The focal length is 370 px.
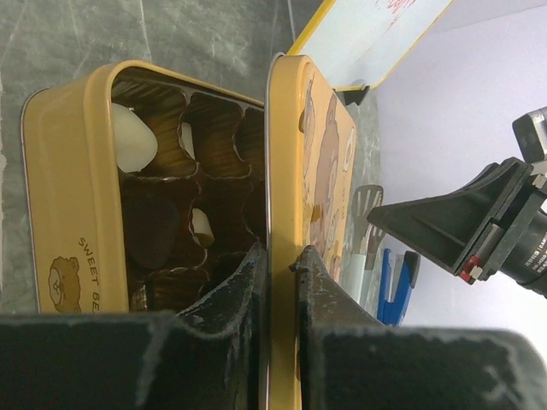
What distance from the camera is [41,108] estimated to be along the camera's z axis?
0.521ft

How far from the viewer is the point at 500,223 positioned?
0.266 meters

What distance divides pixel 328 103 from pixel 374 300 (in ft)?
1.606

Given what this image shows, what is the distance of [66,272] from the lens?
0.513 ft

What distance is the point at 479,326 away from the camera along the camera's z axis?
615mm

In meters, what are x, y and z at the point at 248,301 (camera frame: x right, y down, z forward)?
(-0.006, 0.023, 0.087)

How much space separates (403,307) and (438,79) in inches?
16.78

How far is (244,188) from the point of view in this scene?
0.733 ft

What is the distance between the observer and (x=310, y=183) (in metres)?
0.139

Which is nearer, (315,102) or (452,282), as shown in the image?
(315,102)

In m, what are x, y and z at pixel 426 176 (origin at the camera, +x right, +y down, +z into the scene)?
(0.290, -0.054, 0.678)

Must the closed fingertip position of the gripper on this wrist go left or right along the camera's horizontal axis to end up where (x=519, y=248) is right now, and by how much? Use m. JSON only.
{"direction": "right", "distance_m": 0.178}

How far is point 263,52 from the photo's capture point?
345 millimetres

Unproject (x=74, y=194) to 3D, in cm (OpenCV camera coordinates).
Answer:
(-7.5, -0.4, 14.7)

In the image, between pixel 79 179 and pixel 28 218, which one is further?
pixel 28 218

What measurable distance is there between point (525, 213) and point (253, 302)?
250 millimetres

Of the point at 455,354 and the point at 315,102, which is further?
the point at 315,102

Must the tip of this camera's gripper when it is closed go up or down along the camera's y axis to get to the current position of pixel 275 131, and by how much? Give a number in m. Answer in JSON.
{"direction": "up", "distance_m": 0.043}

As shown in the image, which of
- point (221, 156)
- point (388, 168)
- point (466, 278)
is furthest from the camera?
point (388, 168)

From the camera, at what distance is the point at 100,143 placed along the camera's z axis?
0.137 meters

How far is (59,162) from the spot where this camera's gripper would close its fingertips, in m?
0.097

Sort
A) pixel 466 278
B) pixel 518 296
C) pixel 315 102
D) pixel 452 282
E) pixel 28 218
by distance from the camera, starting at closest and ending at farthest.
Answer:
pixel 315 102, pixel 28 218, pixel 466 278, pixel 518 296, pixel 452 282

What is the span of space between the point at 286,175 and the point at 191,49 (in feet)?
0.600

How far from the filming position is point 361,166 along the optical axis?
579 millimetres

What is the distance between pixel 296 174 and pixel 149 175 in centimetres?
9.4

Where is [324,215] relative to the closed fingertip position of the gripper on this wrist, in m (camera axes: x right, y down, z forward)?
(0.018, -0.013, 0.026)

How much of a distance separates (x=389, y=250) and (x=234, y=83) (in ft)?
1.542
